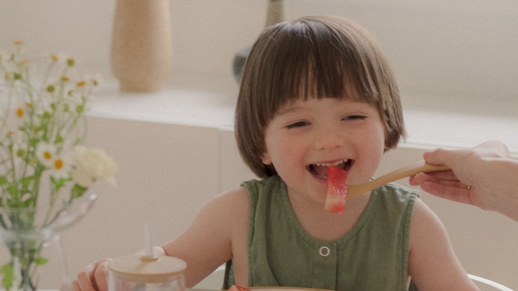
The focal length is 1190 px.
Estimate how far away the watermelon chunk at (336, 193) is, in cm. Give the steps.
Opposite edges: (339, 166), (335, 213)
Real size ≈ 6.9 cm
Apparent size = sqrt((339 - 335)^2 + (213 - 166)^2) = 47 px
Depth = focal length * real size / apparent size = 1190 * 6.9 / 47 = 174.7 cm
